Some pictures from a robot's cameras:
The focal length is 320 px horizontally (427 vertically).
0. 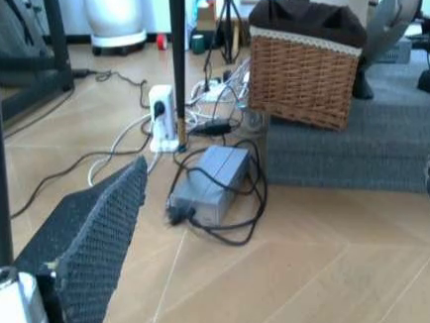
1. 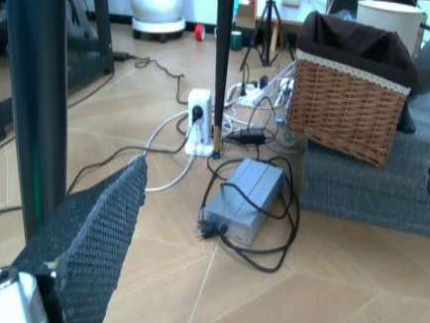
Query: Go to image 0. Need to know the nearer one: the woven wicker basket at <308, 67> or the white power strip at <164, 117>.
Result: The woven wicker basket
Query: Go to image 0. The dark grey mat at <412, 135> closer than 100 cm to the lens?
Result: Yes
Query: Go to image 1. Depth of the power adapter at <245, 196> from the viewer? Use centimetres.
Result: 83.2 cm
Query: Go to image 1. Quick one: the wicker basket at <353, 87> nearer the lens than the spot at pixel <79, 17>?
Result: Yes
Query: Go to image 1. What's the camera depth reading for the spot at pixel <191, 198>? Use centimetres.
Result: 95.0 cm
